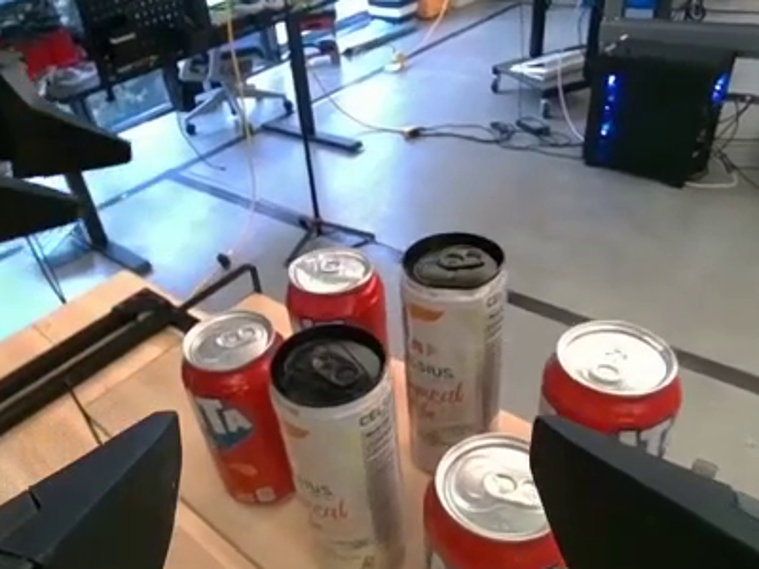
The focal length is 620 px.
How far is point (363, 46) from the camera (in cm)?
487.9
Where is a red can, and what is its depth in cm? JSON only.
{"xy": [232, 342], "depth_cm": 35.7}
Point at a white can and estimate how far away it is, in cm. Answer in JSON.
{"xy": [333, 395], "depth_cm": 26.5}
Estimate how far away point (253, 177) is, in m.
3.26
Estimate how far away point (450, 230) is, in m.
2.59
